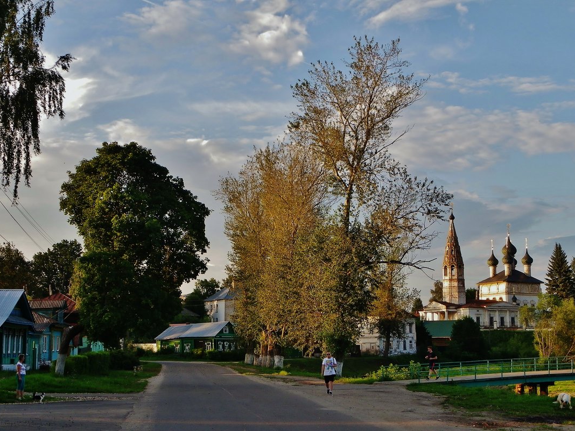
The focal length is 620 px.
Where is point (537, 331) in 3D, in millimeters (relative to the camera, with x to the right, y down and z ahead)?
(30127, 14009, 74200)

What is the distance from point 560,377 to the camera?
137 ft

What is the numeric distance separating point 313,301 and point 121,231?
11.2 meters

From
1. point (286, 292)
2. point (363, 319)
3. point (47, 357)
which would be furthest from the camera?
point (47, 357)

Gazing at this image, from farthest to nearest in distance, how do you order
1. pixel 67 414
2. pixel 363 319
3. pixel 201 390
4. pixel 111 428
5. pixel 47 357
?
1. pixel 47 357
2. pixel 363 319
3. pixel 201 390
4. pixel 67 414
5. pixel 111 428

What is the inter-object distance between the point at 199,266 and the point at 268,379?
7.95 m

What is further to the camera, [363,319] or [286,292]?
[286,292]

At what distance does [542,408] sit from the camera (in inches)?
714

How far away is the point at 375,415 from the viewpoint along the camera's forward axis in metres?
16.3

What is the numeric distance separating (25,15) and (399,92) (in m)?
21.2

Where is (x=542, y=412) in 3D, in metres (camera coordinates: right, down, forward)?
(7.15, 5.54, 17.27)

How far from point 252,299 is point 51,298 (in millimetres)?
25657

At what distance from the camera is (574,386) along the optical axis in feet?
170

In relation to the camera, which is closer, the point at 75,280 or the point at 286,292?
the point at 75,280

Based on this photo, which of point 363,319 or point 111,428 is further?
point 363,319

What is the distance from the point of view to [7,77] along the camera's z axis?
1558cm

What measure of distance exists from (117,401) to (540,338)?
65.4 m

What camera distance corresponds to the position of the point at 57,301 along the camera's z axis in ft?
174

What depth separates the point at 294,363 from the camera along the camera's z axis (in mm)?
61157

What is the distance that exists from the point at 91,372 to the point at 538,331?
2258 inches

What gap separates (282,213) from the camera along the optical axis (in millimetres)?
41750

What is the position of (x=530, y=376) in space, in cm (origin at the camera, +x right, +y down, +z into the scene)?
(1575, 1046, 4001)

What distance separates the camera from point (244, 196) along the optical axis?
1982 inches
